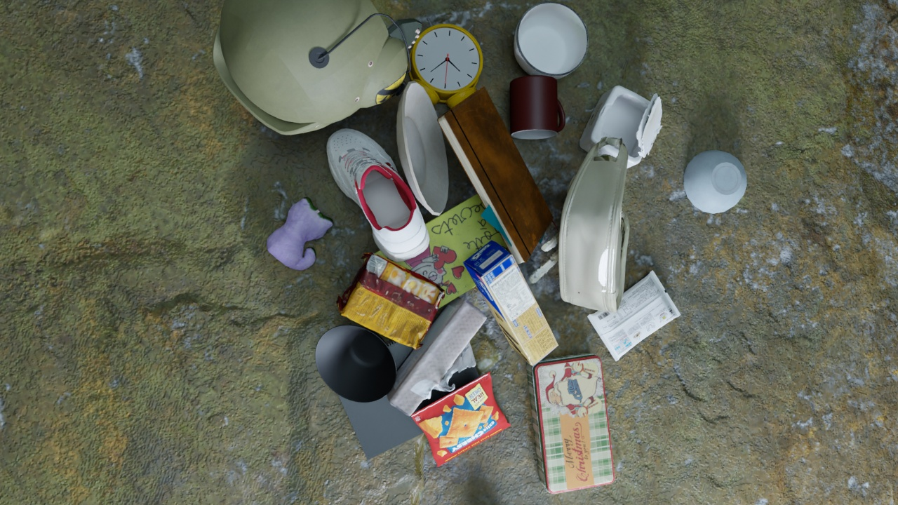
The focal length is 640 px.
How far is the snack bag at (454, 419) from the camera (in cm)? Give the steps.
Endpoints: (412, 419), (491, 376)
Actual span: about 13.5 cm
Apparent span = sqrt((491 - 412)^2 + (419 - 376)^2) = 90 px
Distance = focal length * actual span / apparent span = 640 * 13.5 / 90 = 96.0 cm
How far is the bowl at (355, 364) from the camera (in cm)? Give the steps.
Endpoints: (315, 364), (395, 364)
Actual span: about 11.5 cm
Apparent span = 395 - 315 = 80 px
Distance = focal length * actual span / apparent span = 640 * 11.5 / 80 = 92.0 cm
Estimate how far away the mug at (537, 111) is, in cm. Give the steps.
Endpoints: (536, 75), (536, 139)
Actual span: about 10.0 cm
Apparent span = 139 - 75 = 64 px
Distance = focal length * actual span / apparent span = 640 * 10.0 / 64 = 100.0 cm
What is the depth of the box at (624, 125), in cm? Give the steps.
Endpoints: (655, 94), (627, 167)
Actual span: about 12.1 cm
Apparent span = sqrt((655 - 627)^2 + (167 - 94)^2) = 78 px
Distance = focal length * actual span / apparent span = 640 * 12.1 / 78 = 99.3 cm
